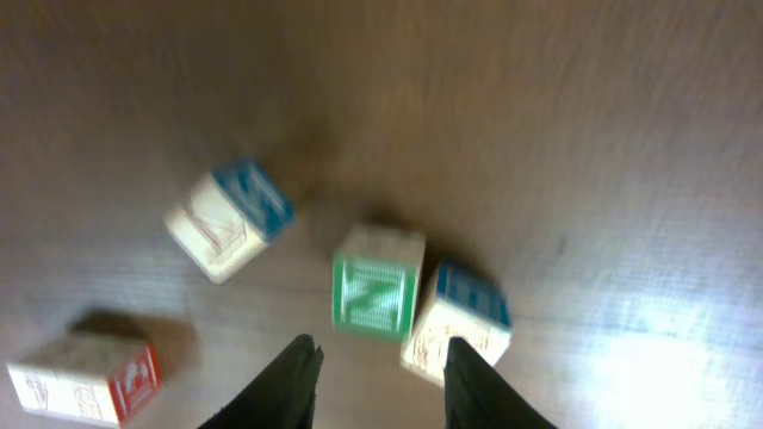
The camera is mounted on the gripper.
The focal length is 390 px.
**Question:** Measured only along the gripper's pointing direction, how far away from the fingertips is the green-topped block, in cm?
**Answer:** About 5.1 cm

